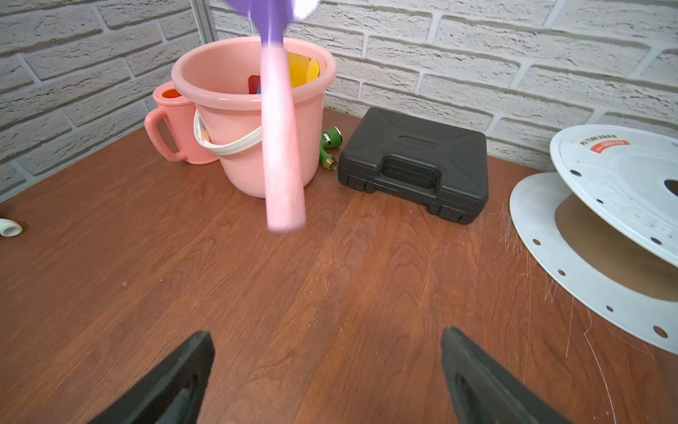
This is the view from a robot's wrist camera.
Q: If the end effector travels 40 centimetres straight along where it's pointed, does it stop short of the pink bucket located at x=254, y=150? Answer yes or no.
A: no
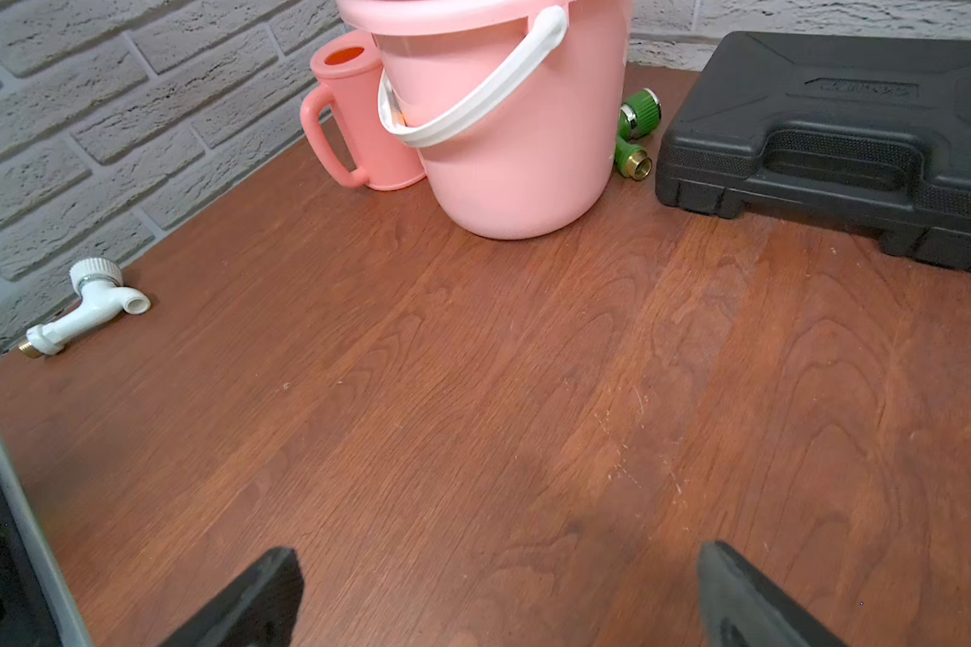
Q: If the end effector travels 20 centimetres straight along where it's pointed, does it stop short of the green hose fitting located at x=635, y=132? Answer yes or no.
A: yes
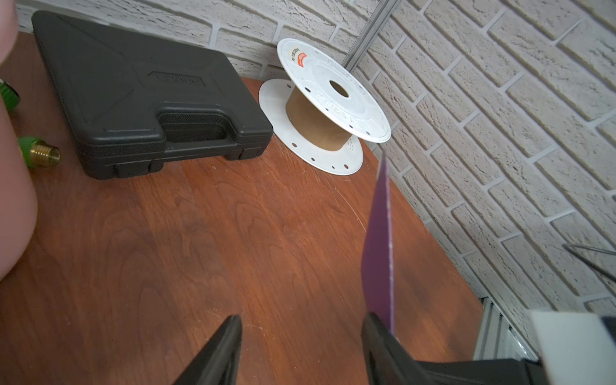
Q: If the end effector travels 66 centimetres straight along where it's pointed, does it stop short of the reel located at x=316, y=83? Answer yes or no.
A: no
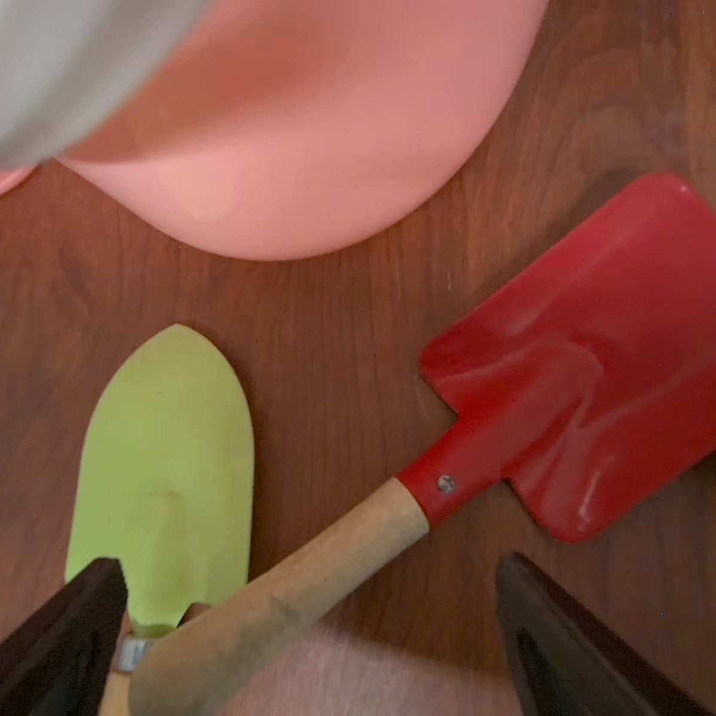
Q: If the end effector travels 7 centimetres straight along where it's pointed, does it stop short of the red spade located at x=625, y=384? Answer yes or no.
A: no
